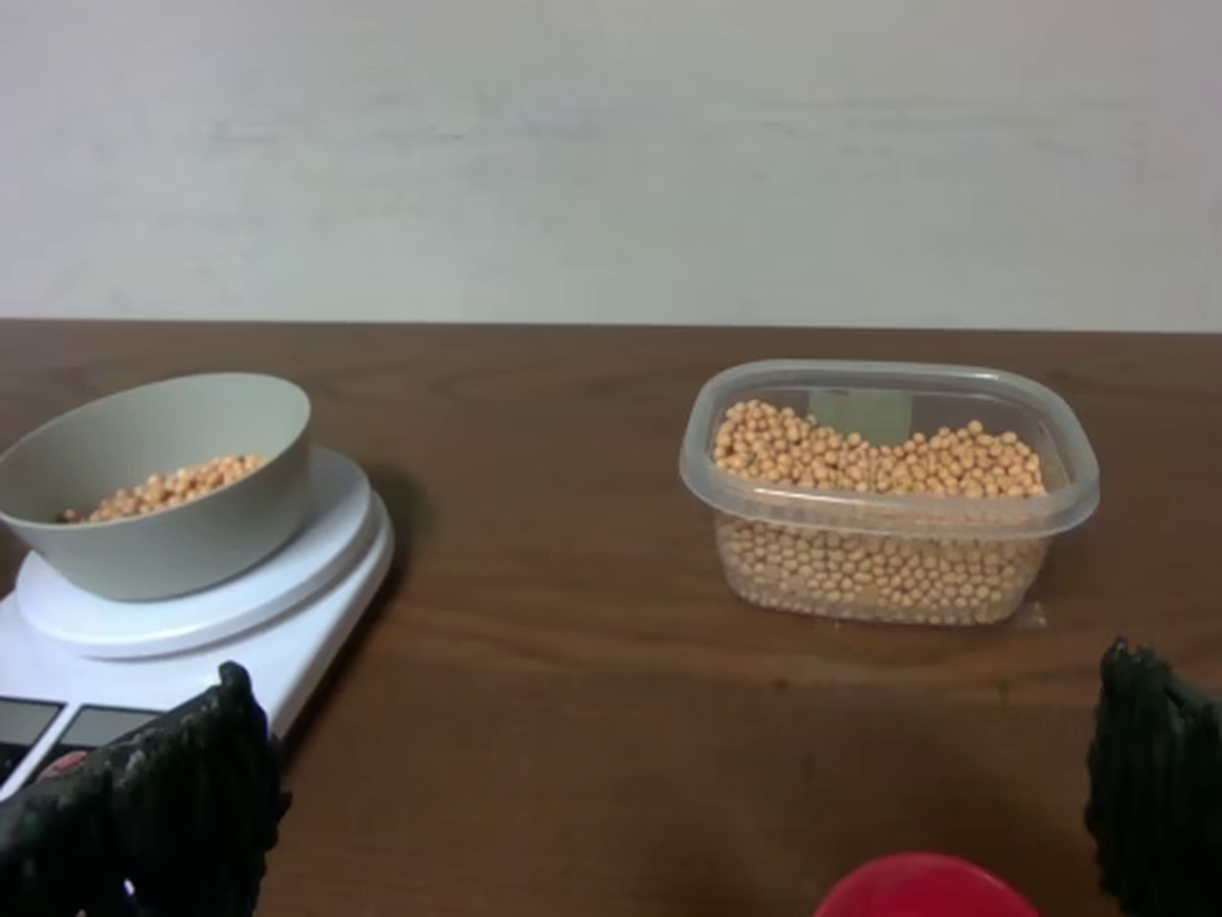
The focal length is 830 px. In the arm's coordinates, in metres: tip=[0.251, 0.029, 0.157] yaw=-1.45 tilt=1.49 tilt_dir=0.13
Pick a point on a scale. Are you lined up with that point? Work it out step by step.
Scale: pixel (70, 663)
Going straight down, the gripper lands: below the image
Gap right in the image: about -0.237 m
Gap up in the image: about 0.169 m
Image right, in the arm's axes = (cos(yaw), sin(yaw)) = (cos(-1.45), sin(-1.45)) = (0.121, -0.993)
Image up, in the arm's axes = (-sin(yaw), cos(yaw)) = (0.993, 0.121)
Move = gap right * image right + gap up * image up = -0.237 * (0.121, -0.993) + 0.169 * (0.993, 0.121) = (0.139, 0.256) m
Goal = tip + move = (0.251, 0.029) + (0.139, 0.256) = (0.390, 0.285) m
Distance to move = sqrt(0.139^2 + 0.256^2) = 0.291 m
Lined up (within 0.02 m)? 0.291 >= 0.02, so no
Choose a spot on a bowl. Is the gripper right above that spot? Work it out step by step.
Bowl: pixel (166, 424)
Going straight down, the gripper lands: below the image
Gap right in the image: about -0.234 m
Gap up in the image: about 0.268 m
Image right, in the arm's axes = (cos(yaw), sin(yaw)) = (cos(-1.45), sin(-1.45)) = (0.121, -0.993)
Image up, in the arm's axes = (-sin(yaw), cos(yaw)) = (0.993, 0.121)
Move = gap right * image right + gap up * image up = -0.234 * (0.121, -0.993) + 0.268 * (0.993, 0.121) = (0.238, 0.265) m
Goal = tip + move = (0.251, 0.029) + (0.238, 0.265) = (0.489, 0.294) m
Distance to move = sqrt(0.238^2 + 0.265^2) = 0.356 m
Lined up (within 0.02 m)? 0.356 >= 0.02, so no
